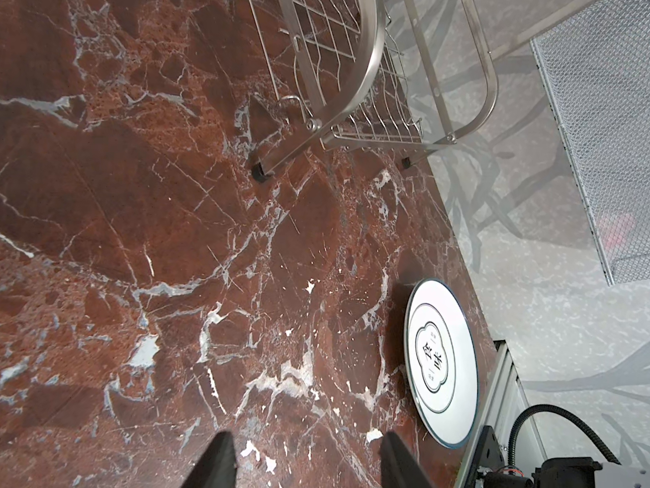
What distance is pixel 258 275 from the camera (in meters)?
0.284

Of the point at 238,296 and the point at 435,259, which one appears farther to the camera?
the point at 435,259

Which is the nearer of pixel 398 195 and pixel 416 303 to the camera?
pixel 416 303

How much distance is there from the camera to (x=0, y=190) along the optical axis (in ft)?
0.570

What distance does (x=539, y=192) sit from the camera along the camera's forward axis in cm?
60.5

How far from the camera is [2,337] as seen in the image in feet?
0.523

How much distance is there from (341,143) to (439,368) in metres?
0.337

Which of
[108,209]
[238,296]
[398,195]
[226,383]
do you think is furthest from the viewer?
[398,195]

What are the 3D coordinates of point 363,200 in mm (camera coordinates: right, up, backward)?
(48, 50, -436)

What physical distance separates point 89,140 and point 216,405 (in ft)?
0.601

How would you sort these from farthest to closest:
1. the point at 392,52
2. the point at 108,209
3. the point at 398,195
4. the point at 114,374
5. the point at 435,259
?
the point at 392,52, the point at 435,259, the point at 398,195, the point at 108,209, the point at 114,374

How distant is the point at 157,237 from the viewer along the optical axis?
0.229 metres

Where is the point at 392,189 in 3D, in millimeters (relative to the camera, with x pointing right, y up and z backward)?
(97, 73, -502)

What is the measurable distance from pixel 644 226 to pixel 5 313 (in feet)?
2.317

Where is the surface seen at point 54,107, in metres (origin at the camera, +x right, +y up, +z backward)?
(-0.164, 0.077, -0.202)

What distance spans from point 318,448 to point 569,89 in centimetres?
59.3

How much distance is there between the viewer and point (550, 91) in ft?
1.534

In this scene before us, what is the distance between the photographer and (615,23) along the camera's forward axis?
496mm

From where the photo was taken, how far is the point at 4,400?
0.154m

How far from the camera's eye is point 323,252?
35.6 centimetres

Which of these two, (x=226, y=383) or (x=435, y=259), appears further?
(x=435, y=259)

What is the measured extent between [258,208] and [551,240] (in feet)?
1.822

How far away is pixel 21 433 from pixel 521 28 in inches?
28.73
